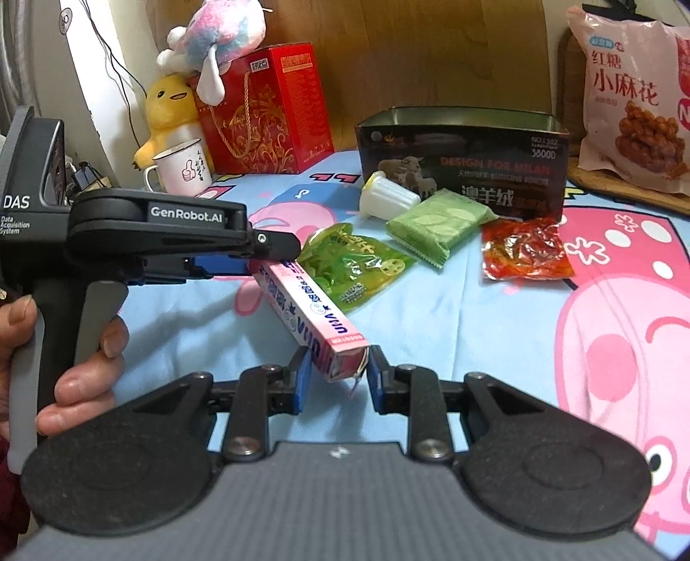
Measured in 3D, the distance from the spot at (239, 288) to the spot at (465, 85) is 0.424 m.
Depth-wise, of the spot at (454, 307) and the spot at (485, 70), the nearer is the spot at (454, 307).
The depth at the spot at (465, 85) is 0.392 m.
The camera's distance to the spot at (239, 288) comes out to 0.264 m.
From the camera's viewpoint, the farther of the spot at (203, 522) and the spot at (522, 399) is the spot at (522, 399).
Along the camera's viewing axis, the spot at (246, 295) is 0.254 m out.
